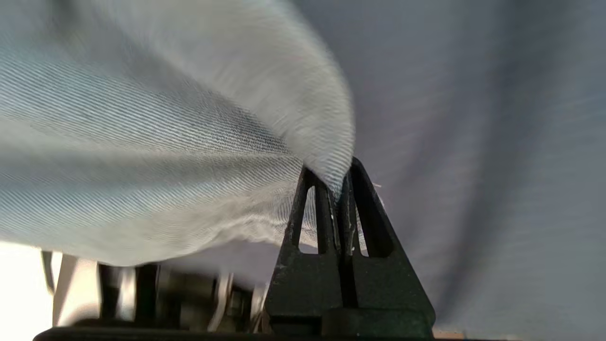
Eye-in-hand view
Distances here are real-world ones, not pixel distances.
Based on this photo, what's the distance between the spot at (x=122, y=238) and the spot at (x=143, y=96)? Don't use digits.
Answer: Three inches
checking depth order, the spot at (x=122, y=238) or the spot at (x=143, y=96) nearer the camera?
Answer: The spot at (x=143, y=96)
